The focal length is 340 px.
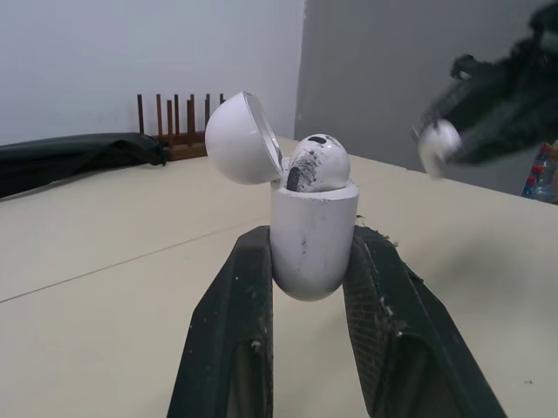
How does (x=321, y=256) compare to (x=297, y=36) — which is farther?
(x=297, y=36)

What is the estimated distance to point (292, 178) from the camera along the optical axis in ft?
0.256

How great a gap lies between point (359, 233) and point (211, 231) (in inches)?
11.09

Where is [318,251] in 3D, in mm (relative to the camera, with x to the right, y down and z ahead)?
(8, 9, 78)

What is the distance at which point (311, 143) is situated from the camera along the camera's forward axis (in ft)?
0.263

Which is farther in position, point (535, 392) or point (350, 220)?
point (535, 392)

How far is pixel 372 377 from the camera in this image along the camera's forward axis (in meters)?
0.068

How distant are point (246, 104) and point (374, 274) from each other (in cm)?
4.6

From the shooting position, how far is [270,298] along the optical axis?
68 millimetres

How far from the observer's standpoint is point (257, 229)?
0.295 feet

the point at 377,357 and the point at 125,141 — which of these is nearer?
the point at 377,357

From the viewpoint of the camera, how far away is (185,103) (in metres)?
0.691

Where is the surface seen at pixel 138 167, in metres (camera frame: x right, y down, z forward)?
(-0.220, -0.065, 0.532)

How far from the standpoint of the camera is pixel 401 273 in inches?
2.76

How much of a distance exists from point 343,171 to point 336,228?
0.013m

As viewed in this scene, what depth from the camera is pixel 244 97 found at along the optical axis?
7.9 centimetres
